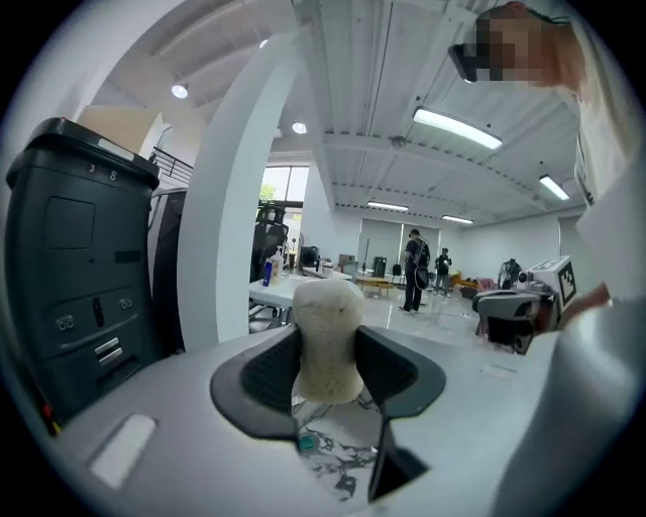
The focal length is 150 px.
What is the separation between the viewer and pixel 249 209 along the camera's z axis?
0.57 m

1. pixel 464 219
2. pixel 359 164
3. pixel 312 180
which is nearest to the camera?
pixel 359 164

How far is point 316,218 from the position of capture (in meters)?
5.43

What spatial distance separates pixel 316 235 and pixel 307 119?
410.9 cm

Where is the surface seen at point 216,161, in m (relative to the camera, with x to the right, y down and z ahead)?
(-0.390, -0.343, 0.429)

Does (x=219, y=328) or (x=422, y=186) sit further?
(x=422, y=186)

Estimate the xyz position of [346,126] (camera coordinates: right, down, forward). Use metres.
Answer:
(0.304, -1.804, 1.742)

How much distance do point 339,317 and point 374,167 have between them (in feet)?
10.76

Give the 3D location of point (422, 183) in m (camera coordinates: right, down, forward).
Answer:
(2.194, -1.640, 2.907)

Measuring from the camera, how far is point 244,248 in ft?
1.88

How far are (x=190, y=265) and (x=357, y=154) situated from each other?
284.5 centimetres

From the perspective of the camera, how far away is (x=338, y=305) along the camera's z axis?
9.1 cm

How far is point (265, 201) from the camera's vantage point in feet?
19.38

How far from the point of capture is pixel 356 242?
5371 mm

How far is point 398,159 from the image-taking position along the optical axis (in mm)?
2283

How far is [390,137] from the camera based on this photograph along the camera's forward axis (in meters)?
1.81

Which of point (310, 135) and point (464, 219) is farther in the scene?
point (464, 219)

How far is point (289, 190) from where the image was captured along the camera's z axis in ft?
19.01

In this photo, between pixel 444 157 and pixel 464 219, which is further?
pixel 464 219

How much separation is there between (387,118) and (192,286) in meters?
2.47

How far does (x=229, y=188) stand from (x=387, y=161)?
2707 mm

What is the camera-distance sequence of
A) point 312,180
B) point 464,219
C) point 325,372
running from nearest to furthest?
point 325,372, point 464,219, point 312,180

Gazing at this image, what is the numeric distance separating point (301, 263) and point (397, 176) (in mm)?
3749
